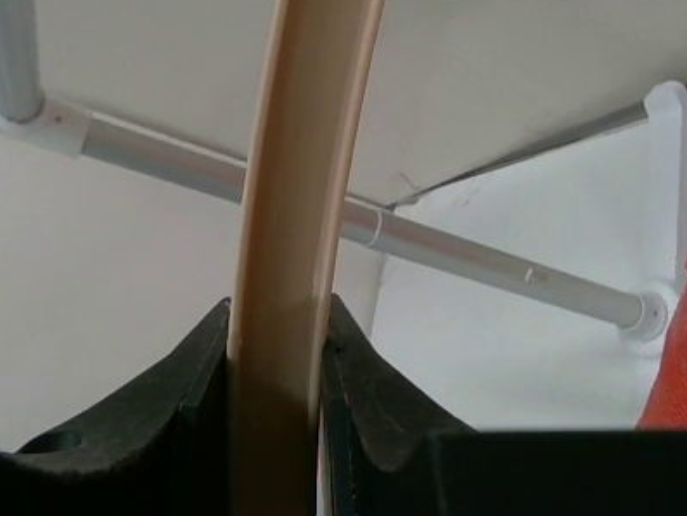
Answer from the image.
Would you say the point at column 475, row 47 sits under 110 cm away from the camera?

Yes.

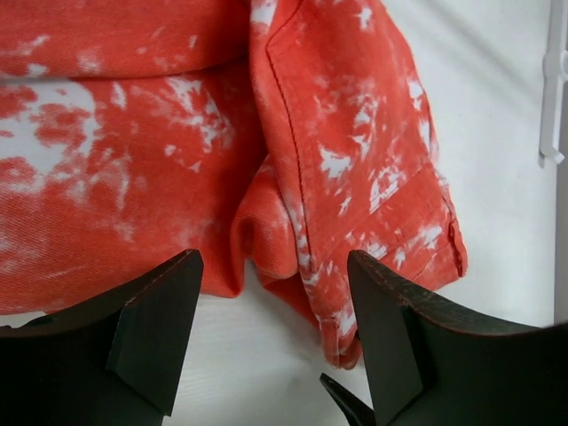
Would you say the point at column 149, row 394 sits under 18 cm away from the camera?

Yes.

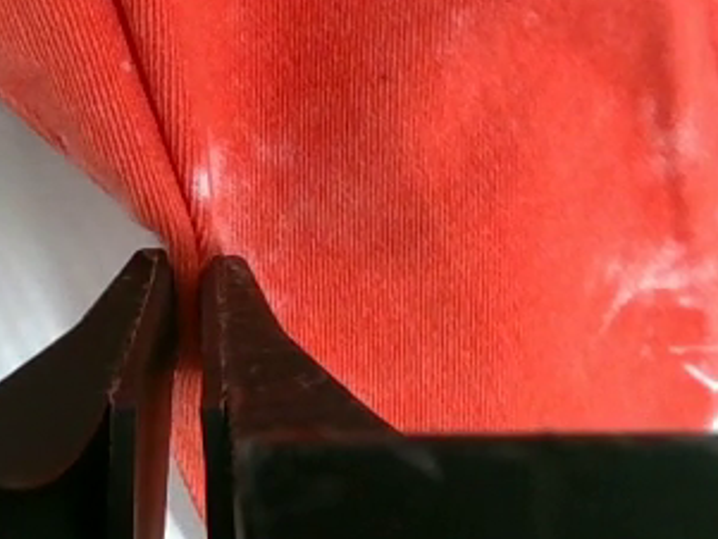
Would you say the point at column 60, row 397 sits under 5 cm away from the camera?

No.

